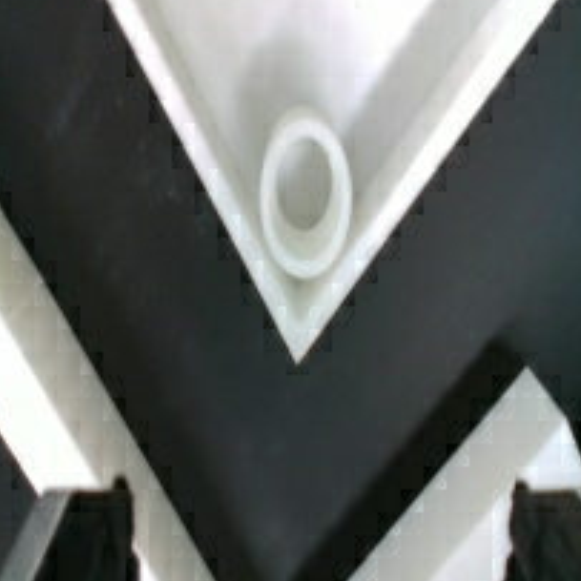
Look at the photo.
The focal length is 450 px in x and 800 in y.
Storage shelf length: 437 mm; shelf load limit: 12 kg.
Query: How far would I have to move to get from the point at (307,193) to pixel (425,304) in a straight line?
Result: 6.0cm.
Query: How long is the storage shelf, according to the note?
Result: The storage shelf is 437 mm long.
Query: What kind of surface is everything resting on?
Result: Everything rests on a dark, nearly black, flat surface.
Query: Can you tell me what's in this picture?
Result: A short white tube or ring sits in the corner of a white, raised-edge piece on a dark surface, with other white pieces nearby and dark gripper fingers at the bottom corners.
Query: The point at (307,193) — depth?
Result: 18.6cm.
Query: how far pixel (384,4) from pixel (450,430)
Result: 11.1cm.
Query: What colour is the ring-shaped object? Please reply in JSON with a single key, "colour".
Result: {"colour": "white"}
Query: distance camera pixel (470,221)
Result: 19.4cm.
